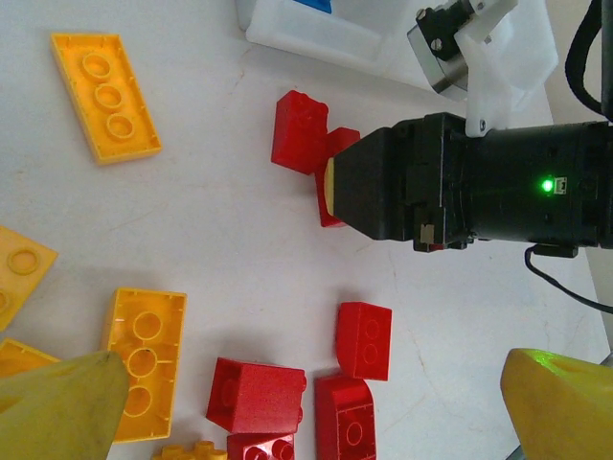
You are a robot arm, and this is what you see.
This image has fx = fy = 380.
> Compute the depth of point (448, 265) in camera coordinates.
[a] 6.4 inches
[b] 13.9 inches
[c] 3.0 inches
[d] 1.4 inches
[b]
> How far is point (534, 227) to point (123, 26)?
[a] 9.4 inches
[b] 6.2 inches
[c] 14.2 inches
[a]
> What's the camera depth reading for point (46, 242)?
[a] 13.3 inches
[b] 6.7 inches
[b]
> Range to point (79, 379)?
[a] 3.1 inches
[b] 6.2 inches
[a]
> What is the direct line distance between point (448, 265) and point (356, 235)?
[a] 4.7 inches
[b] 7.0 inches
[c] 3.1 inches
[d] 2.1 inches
[a]
